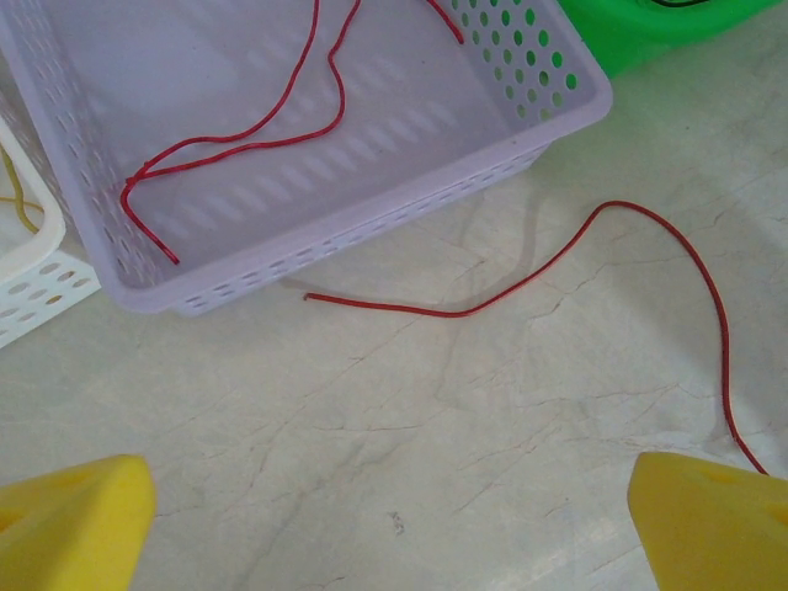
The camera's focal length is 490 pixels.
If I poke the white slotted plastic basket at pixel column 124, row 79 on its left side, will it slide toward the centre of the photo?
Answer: yes
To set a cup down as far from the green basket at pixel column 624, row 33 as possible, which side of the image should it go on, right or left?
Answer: left
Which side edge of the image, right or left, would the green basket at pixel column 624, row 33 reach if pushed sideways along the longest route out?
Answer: left
